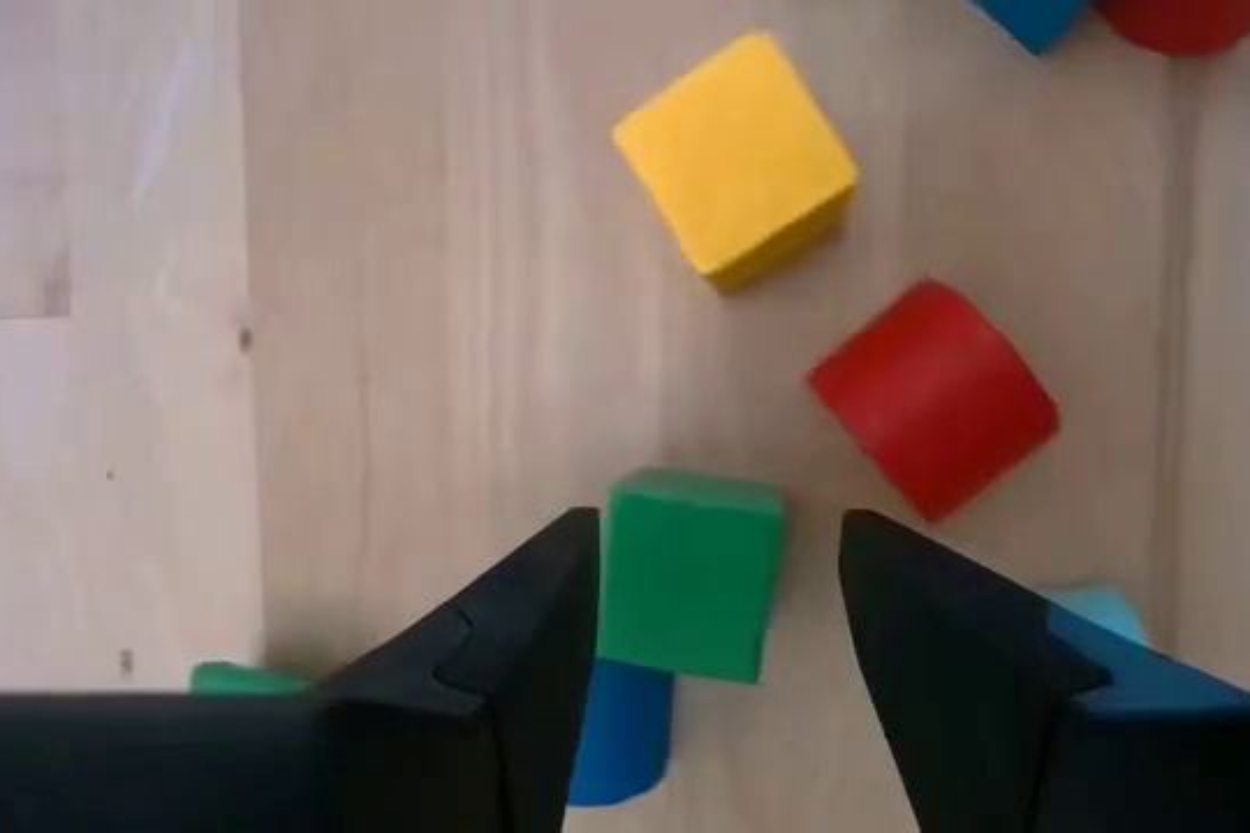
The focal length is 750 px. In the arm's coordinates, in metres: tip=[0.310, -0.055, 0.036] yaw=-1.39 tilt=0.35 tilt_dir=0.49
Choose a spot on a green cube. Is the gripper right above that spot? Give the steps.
Green cube: at (690, 575)
Spot straight below the gripper: (721, 539)
Gap right in the picture ≈ -0.004 m
Gap up in the picture ≈ -0.006 m
Picture right, in the arm's axes = (cos(yaw), sin(yaw)) = (cos(-1.39), sin(-1.39)) = (0.180, -0.984)
Picture up, in the arm's axes = (-sin(yaw), cos(yaw)) = (0.984, 0.180)
Move = gap right × picture right + gap up × picture up = -0.004 × (0.180, -0.984) + (-0.006) × (0.984, 0.180) = (-0.007, 0.003) m
Goal = tip + move = (0.310, -0.055) + (-0.007, 0.003) = (0.303, -0.052) m
Distance to move = √((-0.007)² + 0.003²) = 0.008 m
Lined up (within 0.02 m)? 0.008 < 0.02, so yes
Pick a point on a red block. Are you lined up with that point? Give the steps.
Red block: at (936, 399)
Spot straight below the gripper: (721, 539)
Gap right in the picture ≈ 0.037 m
Gap up in the picture ≈ 0.023 m
Picture right, in the arm's axes = (cos(yaw), sin(yaw)) = (cos(-1.39), sin(-1.39)) = (0.180, -0.984)
Picture up, in the arm's axes = (-sin(yaw), cos(yaw)) = (0.984, 0.180)
Move = gap right × picture right + gap up × picture up = 0.037 × (0.180, -0.984) + 0.023 × (0.984, 0.180) = (0.029, -0.032) m
Goal = tip + move = (0.310, -0.055) + (0.029, -0.032) = (0.339, -0.087) m
Distance to move = √(0.029² + (-0.032)²) = 0.043 m
Lined up (within 0.02 m)? 0.043 ≥ 0.02, so no
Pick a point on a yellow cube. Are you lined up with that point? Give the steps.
Yellow cube: at (739, 158)
Spot straight below the gripper: (721, 539)
Gap right in the picture ≈ 0.004 m
Gap up in the picture ≈ 0.061 m
Picture right, in the arm's axes = (cos(yaw), sin(yaw)) = (cos(-1.39), sin(-1.39)) = (0.180, -0.984)
Picture up, in the arm's axes = (-sin(yaw), cos(yaw)) = (0.984, 0.180)
Move = gap right × picture right + gap up × picture up = 0.004 × (0.180, -0.984) + 0.061 × (0.984, 0.180) = (0.061, 0.007) m
Goal = tip + move = (0.310, -0.055) + (0.061, 0.007) = (0.371, -0.048) m
Distance to move = √(0.061² + 0.007²) = 0.061 m
Lined up (within 0.02 m)? 0.061 ≥ 0.02, so no
